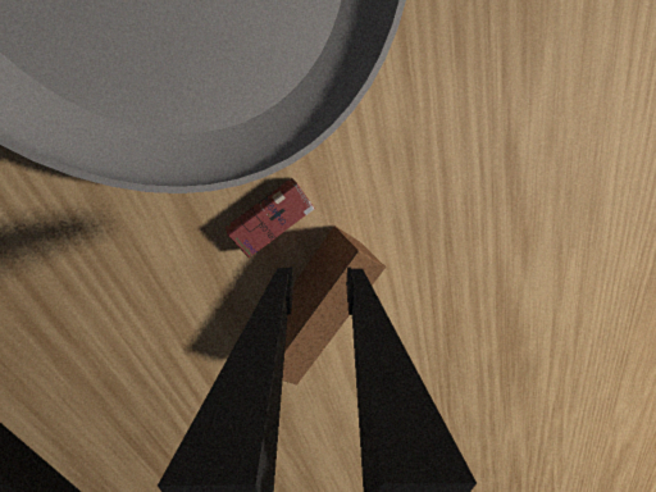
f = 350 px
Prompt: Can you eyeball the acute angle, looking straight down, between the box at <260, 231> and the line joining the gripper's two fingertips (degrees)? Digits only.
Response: 33

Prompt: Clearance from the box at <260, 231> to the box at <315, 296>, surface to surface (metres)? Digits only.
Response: 0.026

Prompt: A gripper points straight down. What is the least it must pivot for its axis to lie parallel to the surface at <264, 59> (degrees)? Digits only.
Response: 90

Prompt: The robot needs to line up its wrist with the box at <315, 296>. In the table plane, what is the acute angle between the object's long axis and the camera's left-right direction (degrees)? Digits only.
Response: 53

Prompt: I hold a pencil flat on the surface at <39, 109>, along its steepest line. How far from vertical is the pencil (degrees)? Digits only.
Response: 63

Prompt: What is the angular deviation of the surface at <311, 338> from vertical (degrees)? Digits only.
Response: 90

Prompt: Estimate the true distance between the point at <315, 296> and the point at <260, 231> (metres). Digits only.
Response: 0.054

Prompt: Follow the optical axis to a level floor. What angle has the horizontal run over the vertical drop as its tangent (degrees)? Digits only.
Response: 31

